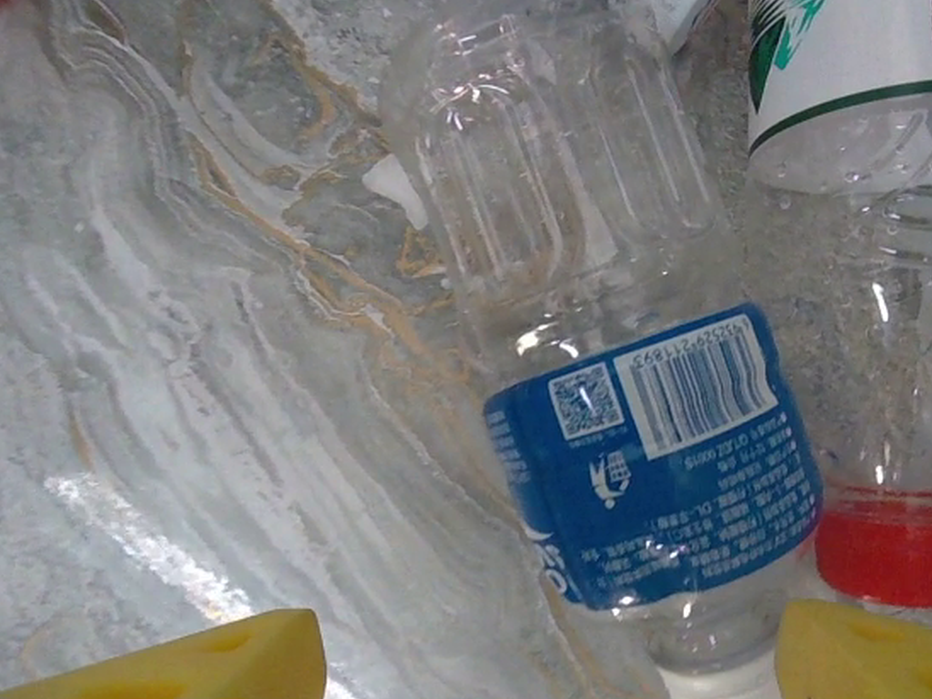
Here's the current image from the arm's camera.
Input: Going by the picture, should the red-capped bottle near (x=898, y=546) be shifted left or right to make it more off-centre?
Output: right
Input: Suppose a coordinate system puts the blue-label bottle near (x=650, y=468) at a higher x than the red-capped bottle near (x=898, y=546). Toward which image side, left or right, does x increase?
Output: left
